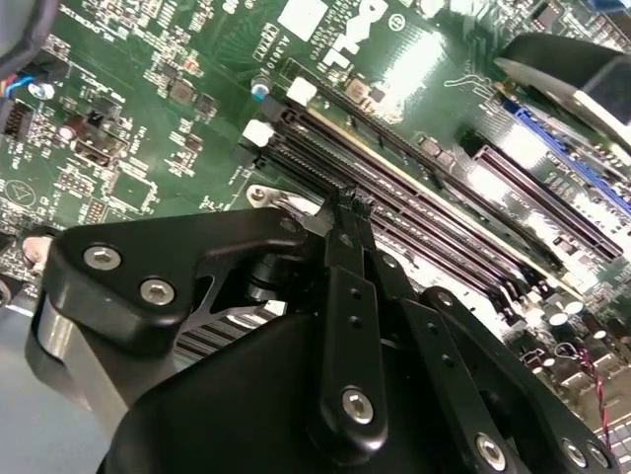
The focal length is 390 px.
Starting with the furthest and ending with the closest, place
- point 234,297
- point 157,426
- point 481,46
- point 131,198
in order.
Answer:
point 131,198, point 481,46, point 234,297, point 157,426

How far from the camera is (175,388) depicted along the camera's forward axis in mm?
62

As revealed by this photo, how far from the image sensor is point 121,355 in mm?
70

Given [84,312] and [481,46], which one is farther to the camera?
[481,46]

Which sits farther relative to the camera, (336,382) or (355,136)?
(355,136)

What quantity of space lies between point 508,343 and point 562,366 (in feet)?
0.10

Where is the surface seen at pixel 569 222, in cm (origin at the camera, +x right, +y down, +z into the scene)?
(10.7, -0.5, 16.2)

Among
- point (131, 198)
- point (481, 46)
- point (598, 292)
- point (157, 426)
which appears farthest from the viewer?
point (598, 292)

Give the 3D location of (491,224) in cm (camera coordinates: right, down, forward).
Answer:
(7.8, -0.4, 17.1)

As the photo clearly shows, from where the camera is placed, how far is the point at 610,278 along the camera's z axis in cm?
19.1

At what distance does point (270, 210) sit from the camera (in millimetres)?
118

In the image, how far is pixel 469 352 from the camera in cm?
10.5

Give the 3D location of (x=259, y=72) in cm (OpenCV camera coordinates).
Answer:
(-1.9, -5.8, 13.9)

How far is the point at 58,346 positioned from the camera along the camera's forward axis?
7.4cm

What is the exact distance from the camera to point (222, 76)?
14.0 cm

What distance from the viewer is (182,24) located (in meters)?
0.13

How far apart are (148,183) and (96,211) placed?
0.03 m

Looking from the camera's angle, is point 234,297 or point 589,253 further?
point 589,253

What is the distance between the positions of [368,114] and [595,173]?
0.289 ft

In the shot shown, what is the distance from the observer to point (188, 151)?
156mm

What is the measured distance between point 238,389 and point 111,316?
0.03 metres

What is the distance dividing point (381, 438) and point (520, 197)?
0.14 metres

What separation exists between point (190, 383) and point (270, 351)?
0.71 inches
